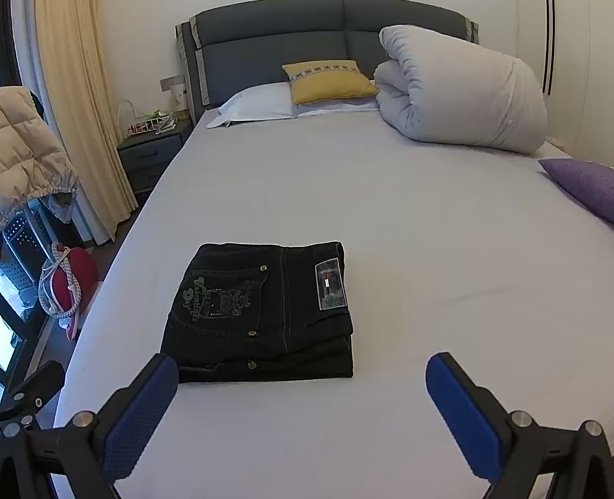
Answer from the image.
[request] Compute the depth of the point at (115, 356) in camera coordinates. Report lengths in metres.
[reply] around 0.38 m
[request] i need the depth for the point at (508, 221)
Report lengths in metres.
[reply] around 0.58 m
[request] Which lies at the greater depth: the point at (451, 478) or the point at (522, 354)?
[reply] the point at (522, 354)
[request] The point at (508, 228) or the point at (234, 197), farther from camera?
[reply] the point at (234, 197)
